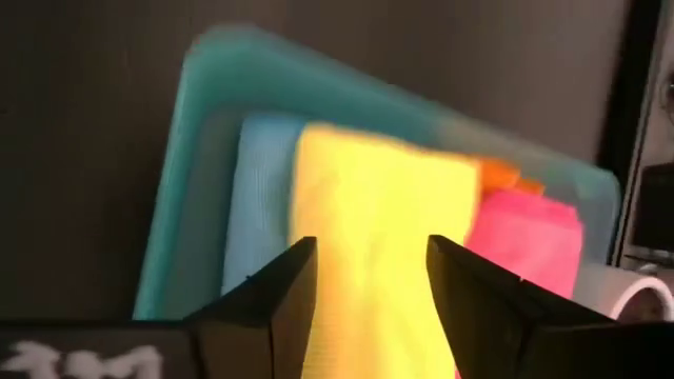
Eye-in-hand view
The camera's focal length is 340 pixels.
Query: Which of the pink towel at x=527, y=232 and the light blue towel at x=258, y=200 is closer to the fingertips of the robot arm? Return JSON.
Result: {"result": "light blue towel"}
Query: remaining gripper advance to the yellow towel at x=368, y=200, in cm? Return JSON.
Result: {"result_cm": 3.0}
